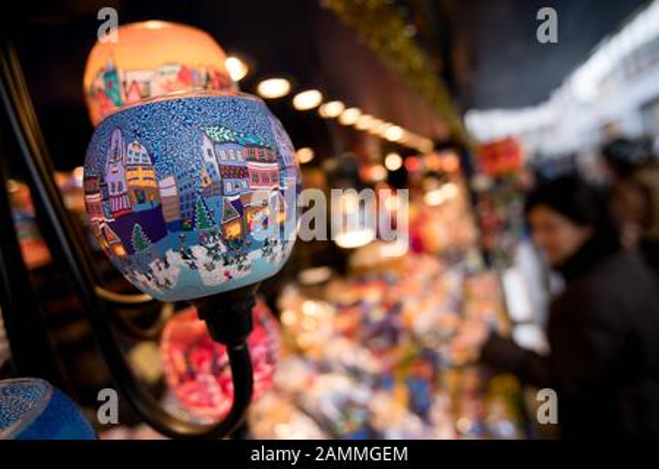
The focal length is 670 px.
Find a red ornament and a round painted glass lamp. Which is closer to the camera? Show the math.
Red ornament: pixel (211, 361), depth: about 61.6 cm
Round painted glass lamp: pixel (195, 204), depth: about 40.9 cm
Compare the depths: 40.9 < 61.6
Answer: round painted glass lamp
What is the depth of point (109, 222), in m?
0.425
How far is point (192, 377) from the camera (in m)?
0.623
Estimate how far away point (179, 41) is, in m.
0.567
